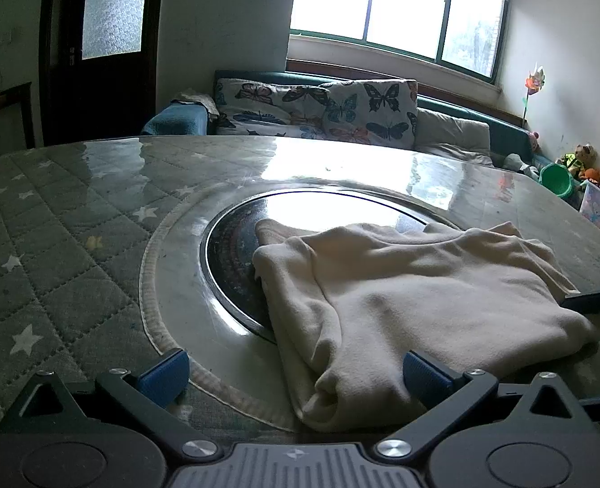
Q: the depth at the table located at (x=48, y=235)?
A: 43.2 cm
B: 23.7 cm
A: B: 23.7 cm
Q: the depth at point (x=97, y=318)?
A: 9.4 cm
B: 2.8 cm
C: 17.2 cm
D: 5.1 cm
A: C: 17.2 cm
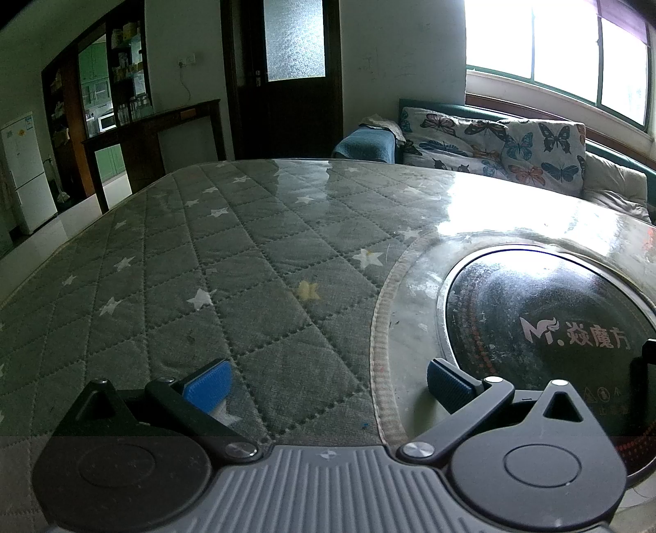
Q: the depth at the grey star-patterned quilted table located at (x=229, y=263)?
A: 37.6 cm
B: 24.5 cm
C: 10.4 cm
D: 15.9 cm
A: B: 24.5 cm
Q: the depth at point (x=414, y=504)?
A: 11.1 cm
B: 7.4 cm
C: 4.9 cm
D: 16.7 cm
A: C: 4.9 cm
